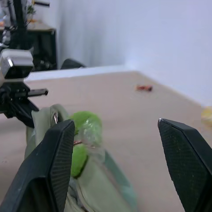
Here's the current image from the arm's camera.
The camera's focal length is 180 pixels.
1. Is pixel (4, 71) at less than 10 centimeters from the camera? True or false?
false
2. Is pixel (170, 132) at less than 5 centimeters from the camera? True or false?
false
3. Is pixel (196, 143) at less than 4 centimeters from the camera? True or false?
false
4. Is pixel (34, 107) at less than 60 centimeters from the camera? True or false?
true
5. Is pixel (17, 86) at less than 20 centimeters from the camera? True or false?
false
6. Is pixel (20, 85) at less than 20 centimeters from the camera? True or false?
false
